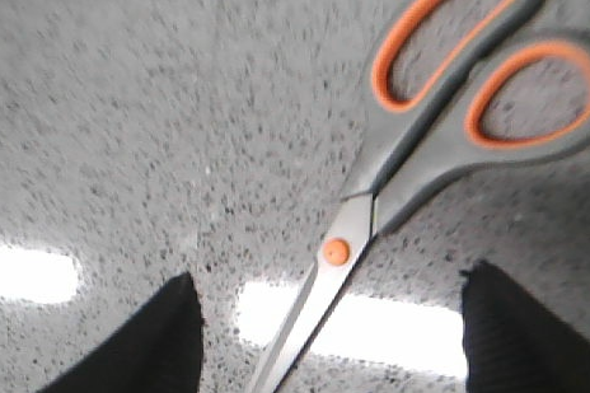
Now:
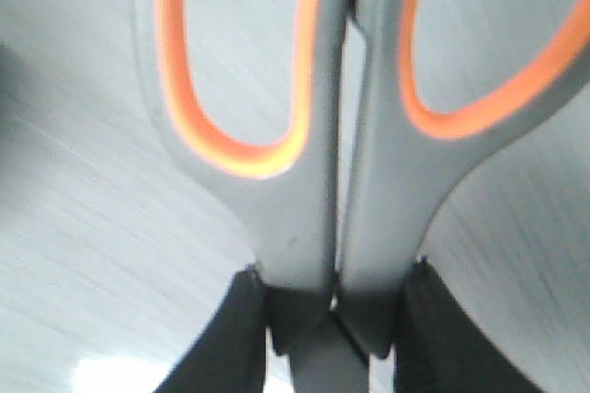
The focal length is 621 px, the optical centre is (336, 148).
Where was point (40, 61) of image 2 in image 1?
out of view
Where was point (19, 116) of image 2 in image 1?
out of view
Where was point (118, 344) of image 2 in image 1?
out of view
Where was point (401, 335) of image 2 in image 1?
on the gripper
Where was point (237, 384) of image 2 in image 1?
on the gripper
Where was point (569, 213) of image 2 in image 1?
out of view
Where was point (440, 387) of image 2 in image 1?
on the gripper
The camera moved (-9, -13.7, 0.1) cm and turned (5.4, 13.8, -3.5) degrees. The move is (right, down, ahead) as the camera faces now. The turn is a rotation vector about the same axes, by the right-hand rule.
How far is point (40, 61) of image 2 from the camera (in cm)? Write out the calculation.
Match in image 1: out of view, so can't triangulate
Depth ≈ 29.3 cm
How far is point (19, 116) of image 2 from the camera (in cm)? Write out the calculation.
Match in image 1: out of view, so can't triangulate
Depth ≈ 28.8 cm
